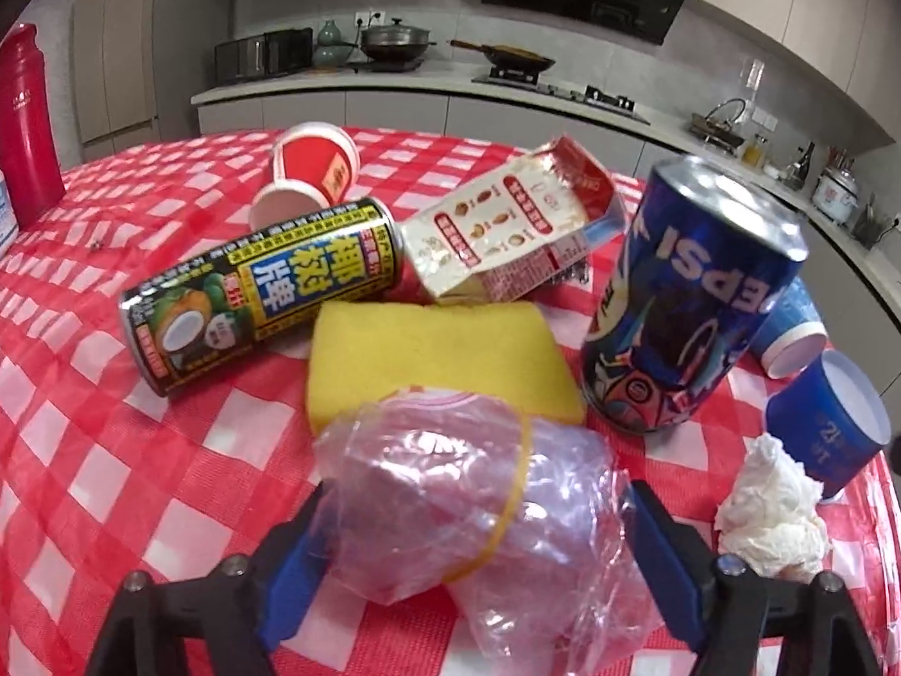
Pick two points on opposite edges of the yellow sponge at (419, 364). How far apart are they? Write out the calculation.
Actual size ≈ 10.2 cm
Opposite edges: (308, 369), (564, 358)
Size in pixels = √((564 - 308)² + (369 - 358)²) = 256 px
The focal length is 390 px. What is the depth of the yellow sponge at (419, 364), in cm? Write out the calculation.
Depth = focal length × actual size / size in pixels = 390 × 10.2 / 256 = 15.5 cm
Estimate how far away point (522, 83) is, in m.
1.293
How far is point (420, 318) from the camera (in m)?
0.162
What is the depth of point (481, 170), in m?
0.357
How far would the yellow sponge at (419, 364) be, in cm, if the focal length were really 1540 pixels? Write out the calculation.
Depth = focal length × actual size / size in pixels = 1540 × 10.2 / 256 = 61.4 cm
